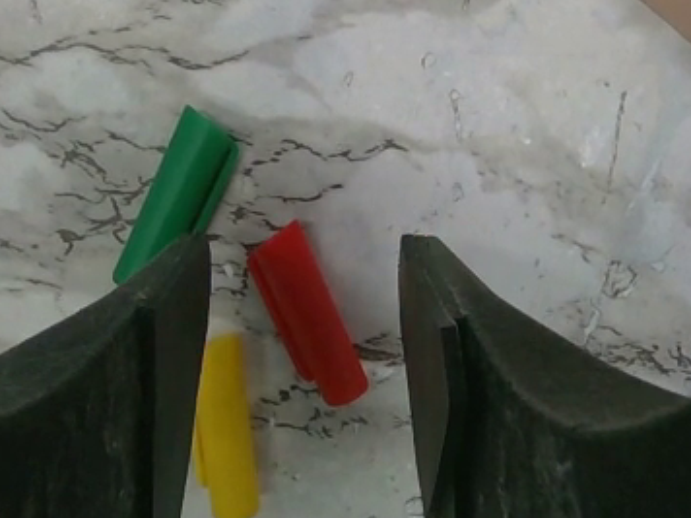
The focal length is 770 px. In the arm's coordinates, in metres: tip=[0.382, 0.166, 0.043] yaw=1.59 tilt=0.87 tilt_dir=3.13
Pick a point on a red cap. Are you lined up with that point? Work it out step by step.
Red cap: at (286, 272)
Spot straight below the gripper: (303, 238)
Gap right in the image: about -0.004 m
Gap up in the image: about -0.007 m
Image right, in the arm's axes = (cos(yaw), sin(yaw)) = (cos(1.59), sin(1.59)) = (-0.019, 1.000)
Image up, in the arm's axes = (-sin(yaw), cos(yaw)) = (-1.000, -0.019)
Move = gap right * image right + gap up * image up = -0.004 * (-0.019, 1.000) + (-0.007) * (-1.000, -0.019) = (0.007, -0.004) m
Target = tip + move = (0.382, 0.166) + (0.007, -0.004) = (0.389, 0.162) m
Length of the move = sqrt(0.007^2 + (-0.004)^2) = 0.008 m
Lined up (within 0.02 m)? 0.008 < 0.02, so yes
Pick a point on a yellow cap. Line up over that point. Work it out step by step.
Yellow cap: at (226, 466)
Spot straight below the gripper: (303, 238)
Gap right in the image: about -0.017 m
Gap up in the image: about -0.051 m
Image right, in the arm's axes = (cos(yaw), sin(yaw)) = (cos(1.59), sin(1.59)) = (-0.019, 1.000)
Image up, in the arm's axes = (-sin(yaw), cos(yaw)) = (-1.000, -0.019)
Move = gap right * image right + gap up * image up = -0.017 * (-0.019, 1.000) + (-0.051) * (-1.000, -0.019) = (0.051, -0.016) m
Target = tip + move = (0.382, 0.166) + (0.051, -0.016) = (0.433, 0.150) m
Length of the move = sqrt(0.051^2 + (-0.016)^2) = 0.053 m
Lined up to begin with (within 0.02 m)? 0.053 >= 0.02, so no
